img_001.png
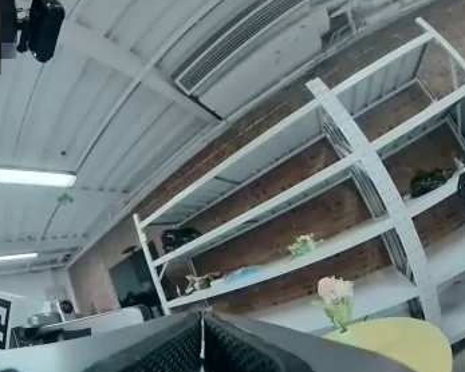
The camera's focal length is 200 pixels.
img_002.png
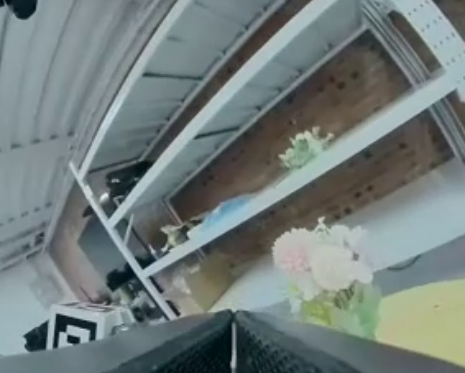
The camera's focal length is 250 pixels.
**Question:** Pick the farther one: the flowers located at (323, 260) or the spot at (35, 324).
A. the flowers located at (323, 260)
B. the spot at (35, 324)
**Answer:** B. the spot at (35, 324)

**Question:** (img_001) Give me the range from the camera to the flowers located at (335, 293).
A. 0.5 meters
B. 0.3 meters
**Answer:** A. 0.5 meters

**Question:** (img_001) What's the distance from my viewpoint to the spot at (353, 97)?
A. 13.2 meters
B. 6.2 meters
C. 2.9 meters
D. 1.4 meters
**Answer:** D. 1.4 meters

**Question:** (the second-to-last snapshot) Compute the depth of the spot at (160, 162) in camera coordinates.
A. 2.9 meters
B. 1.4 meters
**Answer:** A. 2.9 meters

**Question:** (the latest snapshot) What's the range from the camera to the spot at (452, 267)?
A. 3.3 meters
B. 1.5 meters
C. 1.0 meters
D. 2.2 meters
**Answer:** C. 1.0 meters

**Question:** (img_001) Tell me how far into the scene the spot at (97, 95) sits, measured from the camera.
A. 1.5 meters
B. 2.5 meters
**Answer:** A. 1.5 meters

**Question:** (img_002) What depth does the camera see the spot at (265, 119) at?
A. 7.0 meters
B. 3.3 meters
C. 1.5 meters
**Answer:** C. 1.5 meters

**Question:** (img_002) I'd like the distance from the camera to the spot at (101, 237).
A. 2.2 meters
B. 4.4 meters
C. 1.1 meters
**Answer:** A. 2.2 meters

